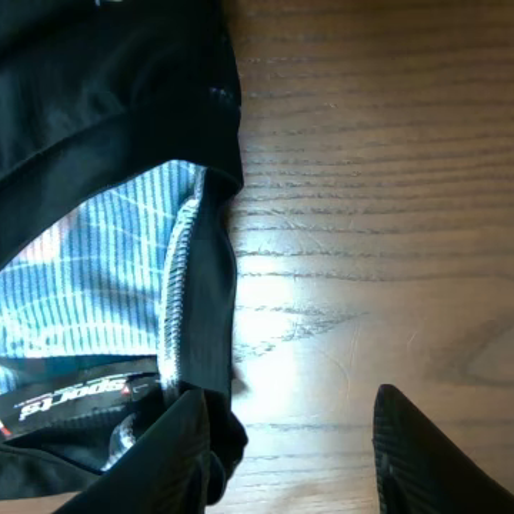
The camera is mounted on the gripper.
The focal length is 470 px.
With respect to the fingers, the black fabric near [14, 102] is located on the left.
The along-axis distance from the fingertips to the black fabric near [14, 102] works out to 5.1 cm.
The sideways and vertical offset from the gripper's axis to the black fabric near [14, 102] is 7.0 cm to the left and 5.8 cm up.
